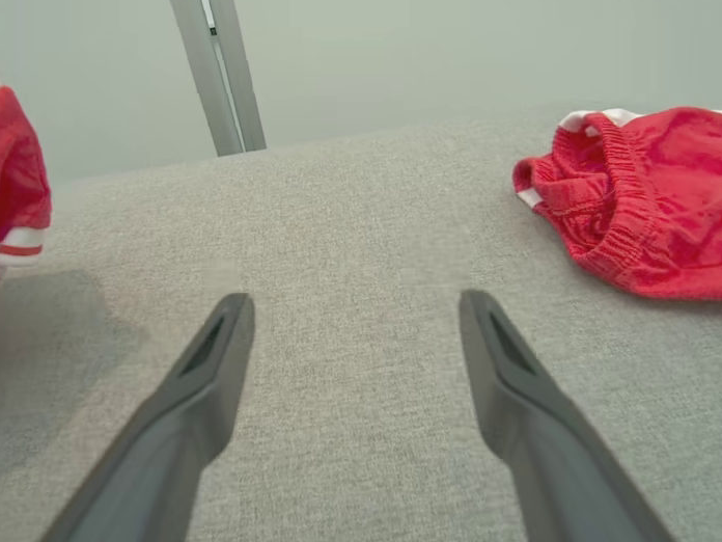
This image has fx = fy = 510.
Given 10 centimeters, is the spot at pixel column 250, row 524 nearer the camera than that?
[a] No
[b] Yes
a
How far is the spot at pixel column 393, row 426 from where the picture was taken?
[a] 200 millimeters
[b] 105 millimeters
a
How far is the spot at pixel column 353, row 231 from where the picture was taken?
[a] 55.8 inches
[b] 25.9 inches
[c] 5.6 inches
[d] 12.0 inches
d
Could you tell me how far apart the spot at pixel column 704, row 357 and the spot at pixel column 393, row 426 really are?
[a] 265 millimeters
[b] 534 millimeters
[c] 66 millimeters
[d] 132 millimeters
d
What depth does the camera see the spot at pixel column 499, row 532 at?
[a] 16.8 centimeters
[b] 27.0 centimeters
a
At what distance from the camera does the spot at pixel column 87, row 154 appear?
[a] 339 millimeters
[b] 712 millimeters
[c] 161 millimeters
b
